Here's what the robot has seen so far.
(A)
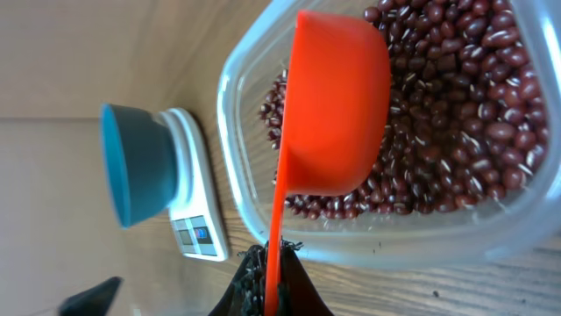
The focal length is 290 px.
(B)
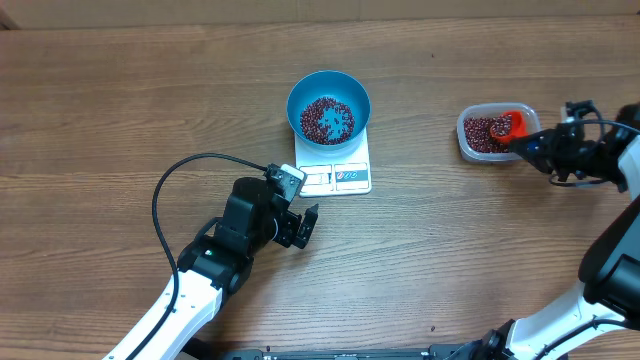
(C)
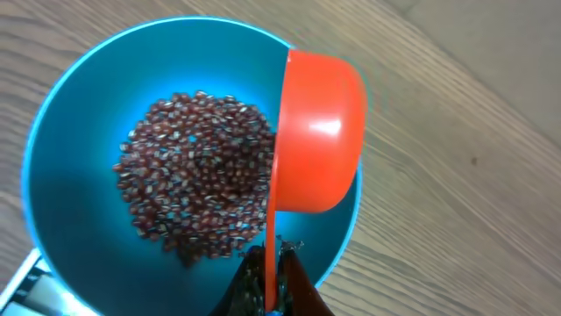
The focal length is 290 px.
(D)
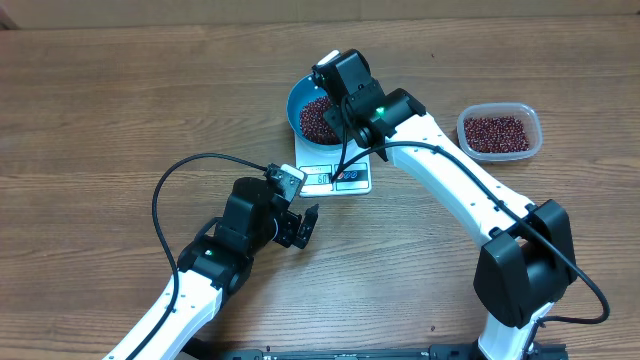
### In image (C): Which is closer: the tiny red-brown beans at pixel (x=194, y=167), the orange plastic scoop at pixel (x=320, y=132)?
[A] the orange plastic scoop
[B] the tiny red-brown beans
A

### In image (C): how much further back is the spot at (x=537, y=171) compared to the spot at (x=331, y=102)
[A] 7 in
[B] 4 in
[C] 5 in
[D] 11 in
D

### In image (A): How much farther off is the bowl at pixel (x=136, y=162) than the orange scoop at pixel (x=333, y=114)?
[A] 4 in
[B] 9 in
B

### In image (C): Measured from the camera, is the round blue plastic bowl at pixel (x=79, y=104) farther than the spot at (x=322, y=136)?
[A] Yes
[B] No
A

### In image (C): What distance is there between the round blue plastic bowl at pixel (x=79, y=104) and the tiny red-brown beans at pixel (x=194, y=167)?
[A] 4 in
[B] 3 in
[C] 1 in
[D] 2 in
B

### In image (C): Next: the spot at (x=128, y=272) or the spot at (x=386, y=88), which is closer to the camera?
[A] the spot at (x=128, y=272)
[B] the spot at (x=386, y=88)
A

